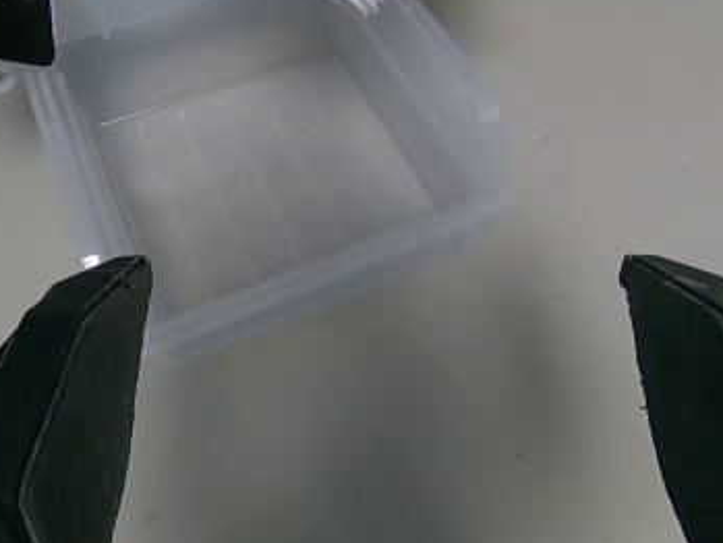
Q: How much distance lies between pixel column 634, row 218 and pixel column 85, row 299, point to point? I need it in cm. Reply in plain English.
A: 17.5 cm or so.
Q: Would pixel column 193, row 21 be more than 20 cm from the camera in this shot?
A: yes
Q: What is the depth value of pixel column 40, row 351? I need it in cm. Reply in plain English.
A: It's about 9.0 cm away.
Q: Camera distance of pixel column 390, row 432? I need it in cm. Reply in plain English.
A: 20.3 cm, roughly.
Q: Compute the norm of the vector from pixel column 40, row 351 to pixel column 193, row 21. I need it in cm. Reply in plain English.
A: approx 18.4 cm
